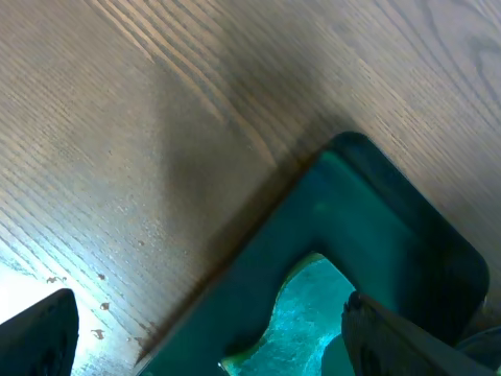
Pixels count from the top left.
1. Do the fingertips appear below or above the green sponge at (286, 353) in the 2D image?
above
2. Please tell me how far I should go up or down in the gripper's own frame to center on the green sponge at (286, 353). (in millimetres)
down 147 mm
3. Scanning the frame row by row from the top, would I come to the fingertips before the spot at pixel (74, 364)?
yes
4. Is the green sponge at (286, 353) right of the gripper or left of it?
right
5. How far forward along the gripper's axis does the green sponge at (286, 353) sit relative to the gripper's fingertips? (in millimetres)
about 100 mm
